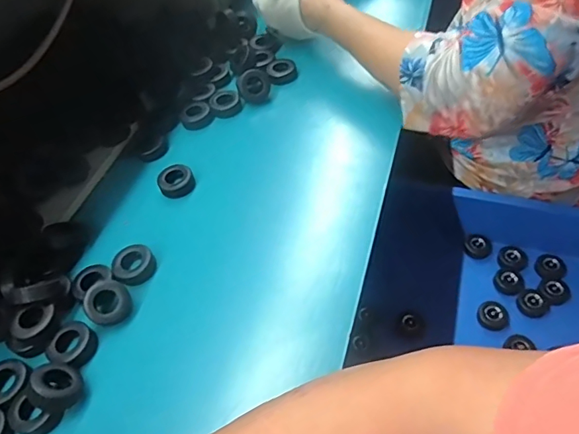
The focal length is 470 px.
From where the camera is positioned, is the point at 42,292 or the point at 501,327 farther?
the point at 501,327

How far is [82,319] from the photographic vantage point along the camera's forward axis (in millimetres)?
404

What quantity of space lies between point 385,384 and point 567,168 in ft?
1.673

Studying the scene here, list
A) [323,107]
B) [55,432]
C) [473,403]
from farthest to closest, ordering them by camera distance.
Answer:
[323,107]
[55,432]
[473,403]

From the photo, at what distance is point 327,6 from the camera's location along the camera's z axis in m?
0.540

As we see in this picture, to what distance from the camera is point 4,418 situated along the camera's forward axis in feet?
1.178

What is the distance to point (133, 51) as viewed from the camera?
609 millimetres

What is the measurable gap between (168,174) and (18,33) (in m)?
0.459

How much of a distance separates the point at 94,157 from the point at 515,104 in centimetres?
44.7

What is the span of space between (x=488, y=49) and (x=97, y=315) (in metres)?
0.414

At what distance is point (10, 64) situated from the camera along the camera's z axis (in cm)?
73.4

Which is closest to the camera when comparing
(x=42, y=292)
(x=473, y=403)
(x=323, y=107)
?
(x=473, y=403)

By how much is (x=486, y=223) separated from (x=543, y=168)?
0.114 metres

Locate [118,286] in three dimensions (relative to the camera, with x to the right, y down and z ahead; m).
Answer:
(-0.149, 0.060, 0.410)

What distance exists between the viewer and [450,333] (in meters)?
0.633

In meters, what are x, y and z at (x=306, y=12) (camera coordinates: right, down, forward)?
(0.021, -0.244, 0.564)

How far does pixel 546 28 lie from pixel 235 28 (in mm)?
401

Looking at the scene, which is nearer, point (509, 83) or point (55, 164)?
point (509, 83)

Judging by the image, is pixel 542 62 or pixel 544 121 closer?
pixel 542 62

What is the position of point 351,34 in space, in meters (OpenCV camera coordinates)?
(0.069, -0.204, 0.526)

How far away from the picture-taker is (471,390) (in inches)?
9.59

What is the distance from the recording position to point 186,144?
544 mm

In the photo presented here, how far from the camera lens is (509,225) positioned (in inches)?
27.47
